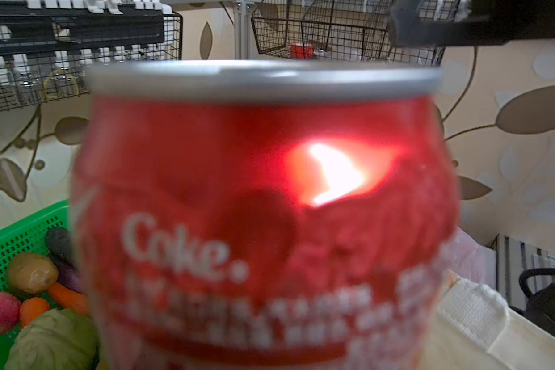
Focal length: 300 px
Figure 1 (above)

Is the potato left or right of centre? Left
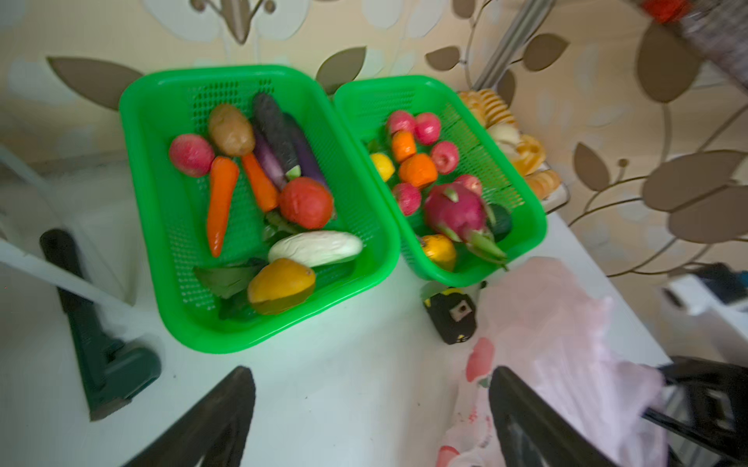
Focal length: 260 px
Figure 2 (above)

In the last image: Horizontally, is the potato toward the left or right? Left
